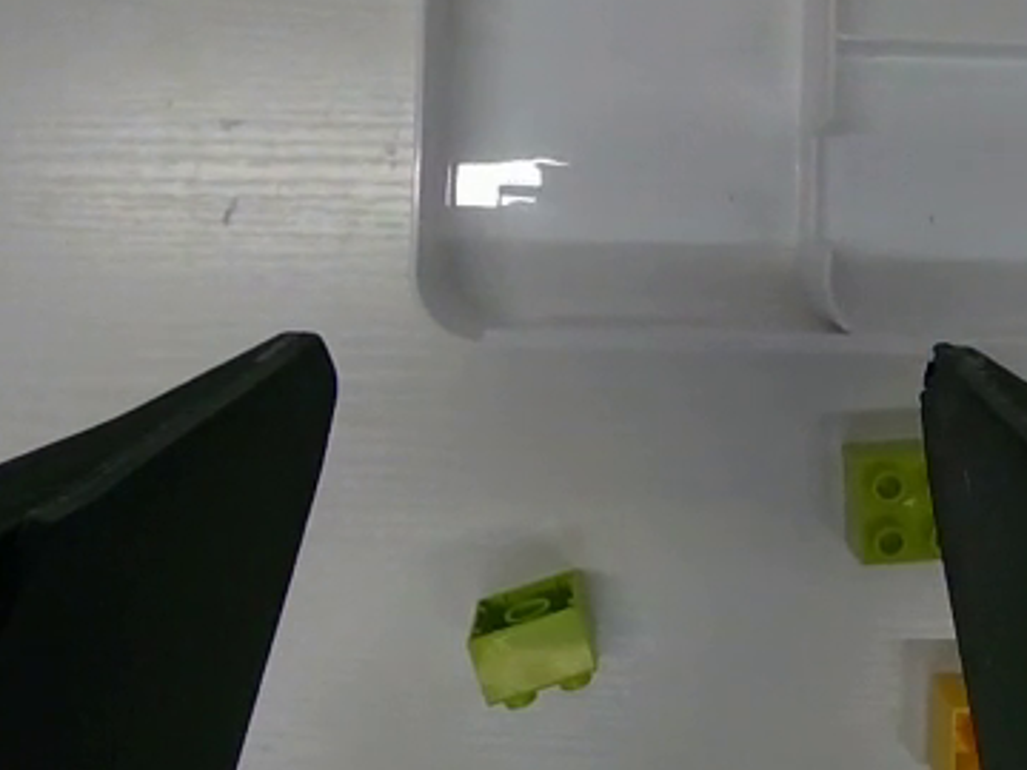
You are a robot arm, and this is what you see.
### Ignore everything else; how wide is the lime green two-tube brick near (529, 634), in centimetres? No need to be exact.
roughly 3cm

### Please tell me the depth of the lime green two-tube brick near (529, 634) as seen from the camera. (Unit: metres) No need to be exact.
roughly 0.30m

